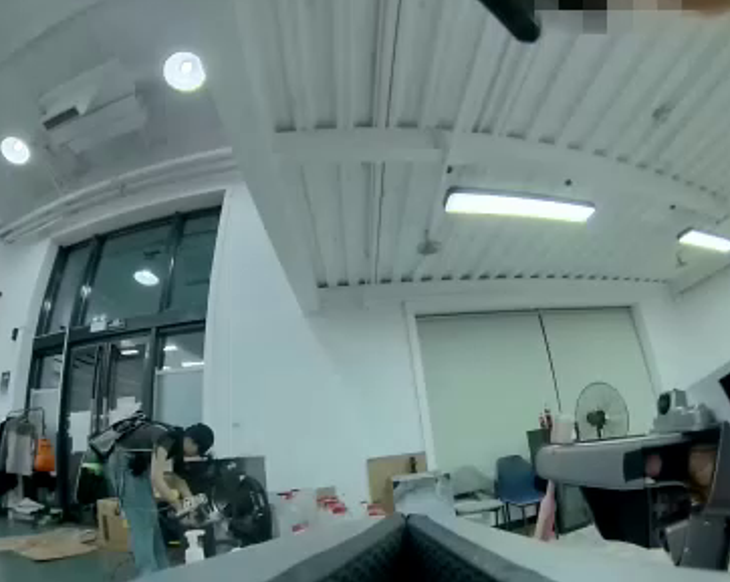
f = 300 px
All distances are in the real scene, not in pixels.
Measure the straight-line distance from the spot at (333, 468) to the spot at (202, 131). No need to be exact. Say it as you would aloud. Four hundred ninety-nine centimetres
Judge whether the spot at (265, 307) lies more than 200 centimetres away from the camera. Yes
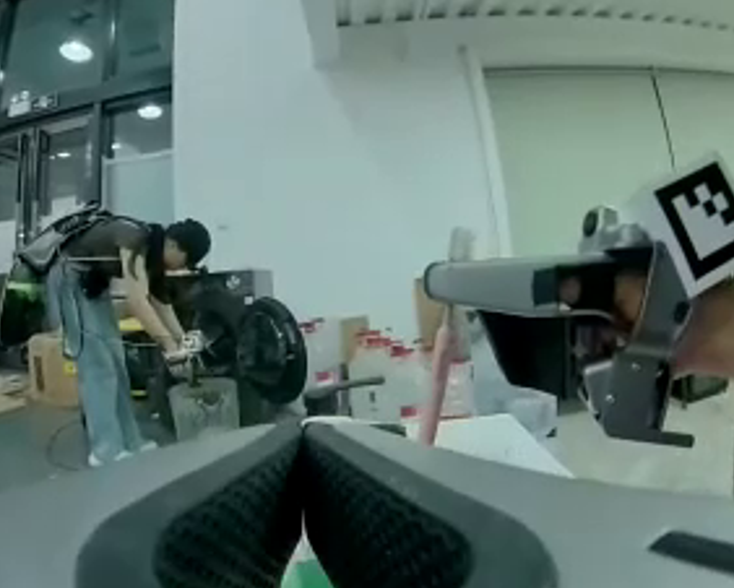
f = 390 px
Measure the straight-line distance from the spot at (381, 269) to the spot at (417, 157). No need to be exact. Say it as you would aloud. Eighty-five centimetres
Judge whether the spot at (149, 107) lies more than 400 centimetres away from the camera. No
